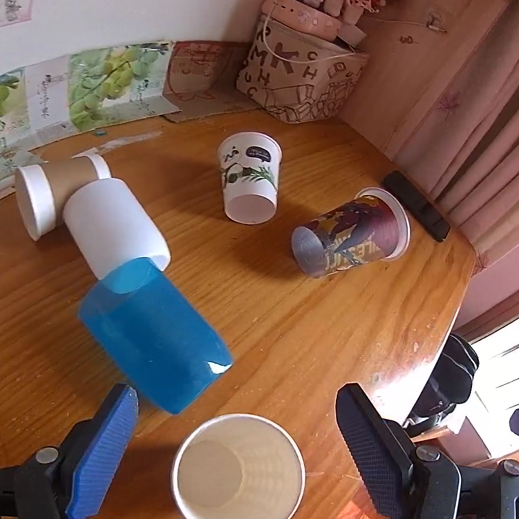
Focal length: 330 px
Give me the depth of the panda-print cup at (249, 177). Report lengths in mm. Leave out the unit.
304
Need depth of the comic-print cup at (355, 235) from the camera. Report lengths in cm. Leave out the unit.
29.8
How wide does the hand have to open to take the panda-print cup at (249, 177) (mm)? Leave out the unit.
60
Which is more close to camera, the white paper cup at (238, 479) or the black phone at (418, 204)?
white paper cup
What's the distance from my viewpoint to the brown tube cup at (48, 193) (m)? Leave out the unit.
0.227
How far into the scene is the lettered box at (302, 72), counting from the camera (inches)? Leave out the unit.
15.9
